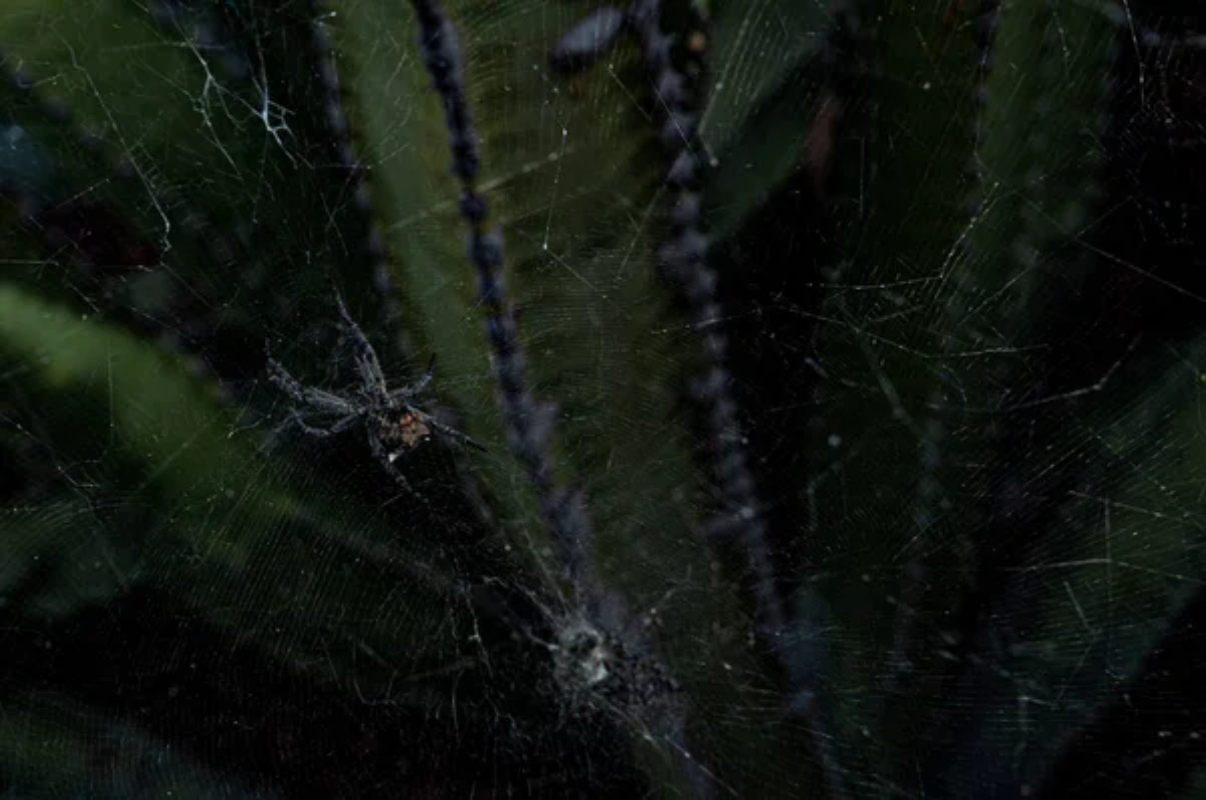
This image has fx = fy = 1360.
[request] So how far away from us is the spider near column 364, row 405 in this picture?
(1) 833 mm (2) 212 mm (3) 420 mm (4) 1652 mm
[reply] (2) 212 mm
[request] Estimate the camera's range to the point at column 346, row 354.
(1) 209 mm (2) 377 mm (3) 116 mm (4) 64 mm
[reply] (1) 209 mm
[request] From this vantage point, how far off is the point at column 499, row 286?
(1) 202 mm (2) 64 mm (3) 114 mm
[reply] (1) 202 mm
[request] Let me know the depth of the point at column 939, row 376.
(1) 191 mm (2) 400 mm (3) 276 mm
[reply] (1) 191 mm
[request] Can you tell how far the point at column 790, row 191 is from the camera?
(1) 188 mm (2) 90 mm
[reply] (1) 188 mm
